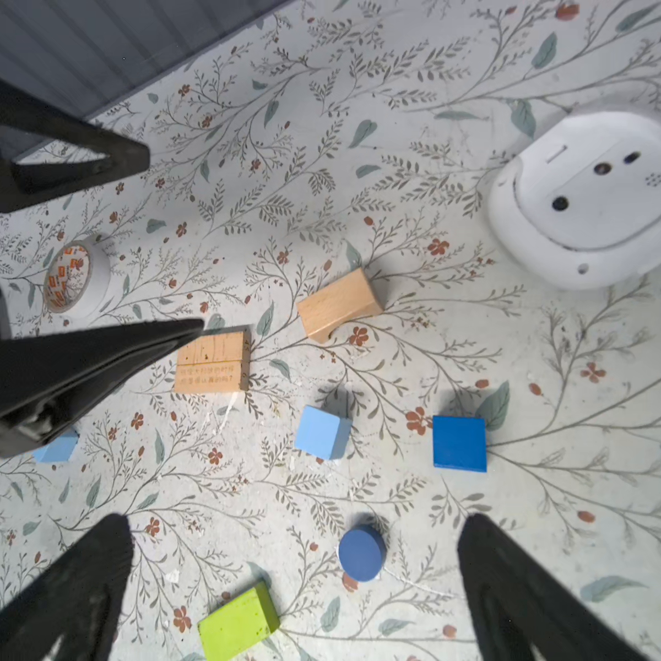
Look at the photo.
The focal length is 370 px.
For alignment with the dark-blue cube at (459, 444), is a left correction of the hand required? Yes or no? No
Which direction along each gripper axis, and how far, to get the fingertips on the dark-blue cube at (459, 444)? 4.0 inches to the right / 3.0 inches down / 4.3 inches forward
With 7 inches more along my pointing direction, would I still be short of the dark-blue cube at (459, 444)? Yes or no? No
